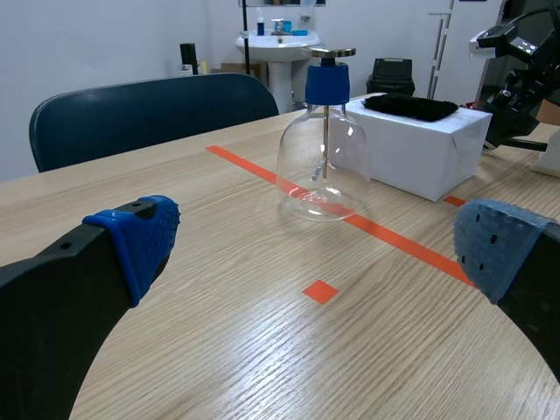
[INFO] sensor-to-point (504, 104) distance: 0.438 metres.
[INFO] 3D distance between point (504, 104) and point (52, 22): 1.311 metres.
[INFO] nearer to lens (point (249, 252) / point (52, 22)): Point (249, 252).
